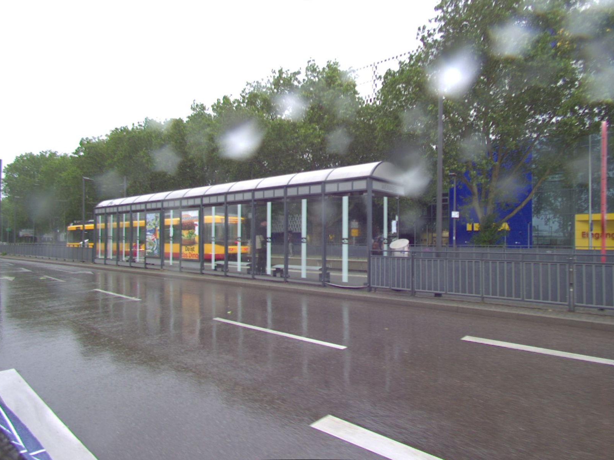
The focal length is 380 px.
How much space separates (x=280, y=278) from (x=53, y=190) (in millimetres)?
79320

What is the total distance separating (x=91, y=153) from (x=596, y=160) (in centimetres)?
5756

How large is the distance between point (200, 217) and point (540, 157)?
26.1 metres

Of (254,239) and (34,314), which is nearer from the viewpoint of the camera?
(34,314)

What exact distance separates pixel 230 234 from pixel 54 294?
499 centimetres

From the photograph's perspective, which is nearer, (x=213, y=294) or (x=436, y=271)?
(x=436, y=271)

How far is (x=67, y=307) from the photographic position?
8282mm

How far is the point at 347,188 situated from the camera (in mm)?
9406

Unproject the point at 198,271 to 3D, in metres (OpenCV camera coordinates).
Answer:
(-3.86, 1.44, 13.61)

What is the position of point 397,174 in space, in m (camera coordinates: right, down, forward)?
(2.35, -1.41, 9.93)

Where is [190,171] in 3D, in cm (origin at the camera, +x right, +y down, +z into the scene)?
(-1507, -733, 4990)

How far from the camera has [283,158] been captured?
41.6 metres

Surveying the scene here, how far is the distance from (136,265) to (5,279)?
453cm

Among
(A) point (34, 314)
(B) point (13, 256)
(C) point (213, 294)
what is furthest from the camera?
(B) point (13, 256)

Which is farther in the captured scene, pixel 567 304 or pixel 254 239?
pixel 254 239

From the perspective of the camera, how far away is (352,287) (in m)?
9.27

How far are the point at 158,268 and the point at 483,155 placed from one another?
68.2 ft

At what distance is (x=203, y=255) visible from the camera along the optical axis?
44.4ft

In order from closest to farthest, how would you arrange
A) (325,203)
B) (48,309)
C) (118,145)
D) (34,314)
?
(34,314), (48,309), (325,203), (118,145)

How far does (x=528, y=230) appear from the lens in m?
50.3

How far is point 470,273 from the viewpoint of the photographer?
7.52 m

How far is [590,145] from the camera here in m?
25.0

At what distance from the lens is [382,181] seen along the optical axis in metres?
9.38
